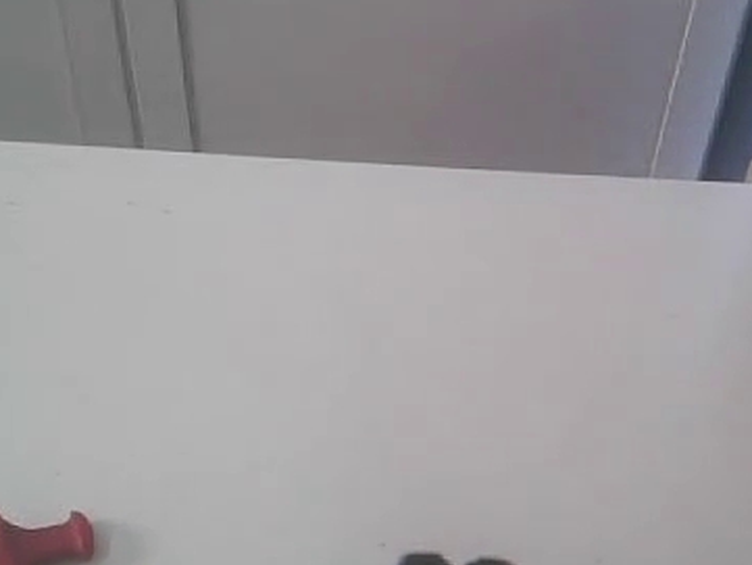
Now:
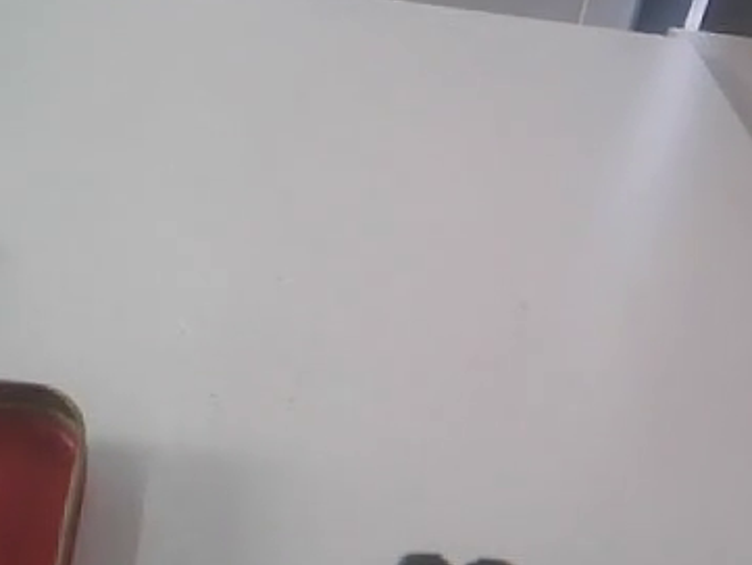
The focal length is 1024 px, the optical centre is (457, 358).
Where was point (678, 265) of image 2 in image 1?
[744, 493]
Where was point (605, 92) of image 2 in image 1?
[678, 265]
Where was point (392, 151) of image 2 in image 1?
[478, 370]
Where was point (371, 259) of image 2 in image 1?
[462, 512]
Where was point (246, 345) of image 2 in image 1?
out of view
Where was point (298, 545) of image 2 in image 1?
out of view
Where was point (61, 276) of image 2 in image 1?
[199, 559]
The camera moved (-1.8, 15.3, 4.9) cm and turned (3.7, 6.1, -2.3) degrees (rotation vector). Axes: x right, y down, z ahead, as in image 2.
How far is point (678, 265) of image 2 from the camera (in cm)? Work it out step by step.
In image 1: (744, 493)
Lens distortion: small
Without the rotation = (744, 493) rotated by (-3.7, -6.1, 2.3) degrees = (625, 566)
Parallax in y = 566 - 265 = 301 px
Pixels from centre = 566 - 358 = 208 px
Depth = (focal length * move down - pixels from centre * move ahead) / parallax = (1024 * 15.3 - 208 * 4.9) / 301 = (15667.2 - 1019.2) / 301 = 14648 / 301 = 48.7 cm
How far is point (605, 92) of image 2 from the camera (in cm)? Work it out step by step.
In image 1: (678, 265)
Lens distortion: small
Without the rotation = (678, 265) rotated by (-3.7, -6.1, 2.3) degrees = (568, 339)
Parallax in y = 339 - 92 = 247 px
Pixels from centre = 339 - 358 = -19 px
Depth = (focal length * move down - pixels from centre * move ahead) / parallax = (1024 * 15.3 - (-19) * 4.9) / 247 = (15667.2 - (-93.1)) / 247 = 15760.3 / 247 = 63.8 cm
